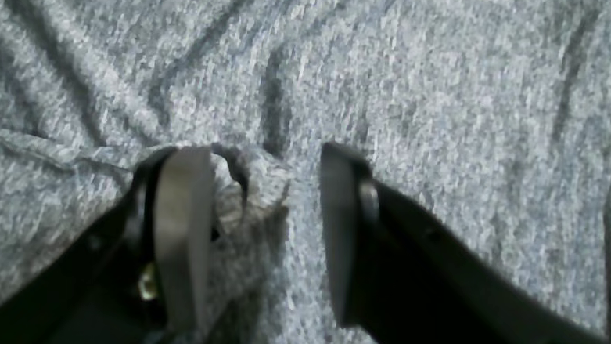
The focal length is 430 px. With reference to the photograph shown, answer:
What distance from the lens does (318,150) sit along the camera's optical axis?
0.556ft

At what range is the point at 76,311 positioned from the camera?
6.1 centimetres

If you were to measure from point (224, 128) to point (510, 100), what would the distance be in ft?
0.388

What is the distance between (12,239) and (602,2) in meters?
0.259

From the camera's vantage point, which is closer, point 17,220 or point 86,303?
point 86,303

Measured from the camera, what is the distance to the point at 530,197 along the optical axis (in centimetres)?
17.9

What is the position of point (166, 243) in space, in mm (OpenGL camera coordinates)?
(-27, -14, -81)

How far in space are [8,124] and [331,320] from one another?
143 mm

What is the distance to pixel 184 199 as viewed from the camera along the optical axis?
0.279 ft

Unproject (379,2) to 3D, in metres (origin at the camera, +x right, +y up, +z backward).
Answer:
(0.030, 0.071, -0.186)

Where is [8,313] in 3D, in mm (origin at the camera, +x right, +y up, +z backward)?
(-44, -21, -58)

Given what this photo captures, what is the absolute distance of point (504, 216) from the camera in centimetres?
17.7

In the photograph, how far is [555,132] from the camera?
0.187 meters

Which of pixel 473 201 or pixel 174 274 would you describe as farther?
pixel 473 201

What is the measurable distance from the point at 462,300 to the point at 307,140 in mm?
111

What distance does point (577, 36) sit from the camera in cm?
19.6

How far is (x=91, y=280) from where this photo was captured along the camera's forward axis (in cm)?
6.7

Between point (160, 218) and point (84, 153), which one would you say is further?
point (84, 153)

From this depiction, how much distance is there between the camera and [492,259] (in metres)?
0.173

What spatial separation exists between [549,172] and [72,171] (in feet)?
0.615

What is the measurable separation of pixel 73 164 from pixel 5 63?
0.164 ft
